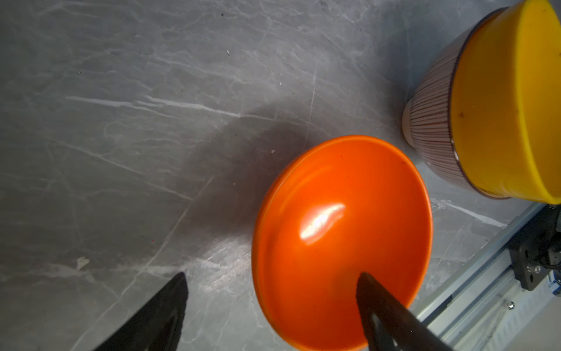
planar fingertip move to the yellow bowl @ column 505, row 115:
112 mm to the right / 68 mm up.
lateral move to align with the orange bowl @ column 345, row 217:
52 mm to the right.
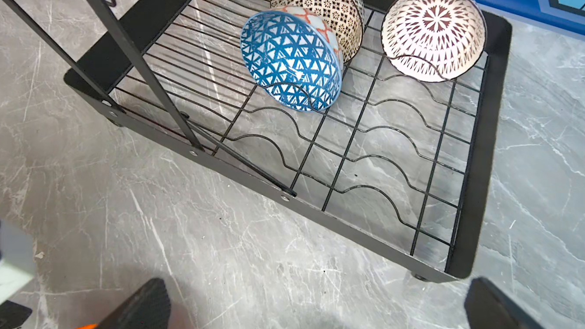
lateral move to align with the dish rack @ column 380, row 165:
61 mm to the right.
